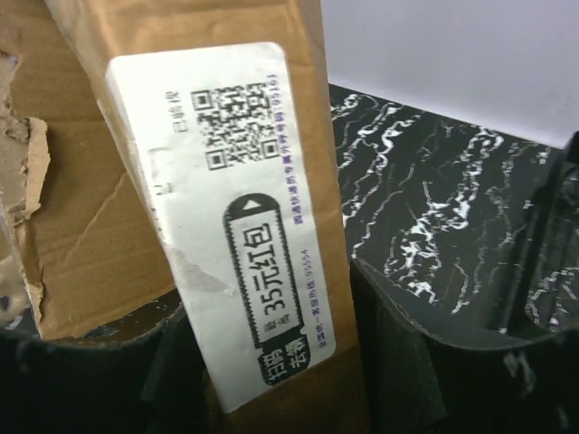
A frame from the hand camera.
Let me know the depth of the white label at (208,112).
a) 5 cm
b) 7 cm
b
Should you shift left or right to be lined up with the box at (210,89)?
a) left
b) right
a
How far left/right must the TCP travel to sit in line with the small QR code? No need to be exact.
Left by 1 cm
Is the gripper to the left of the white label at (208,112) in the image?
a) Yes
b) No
b
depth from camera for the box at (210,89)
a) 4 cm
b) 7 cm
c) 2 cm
b
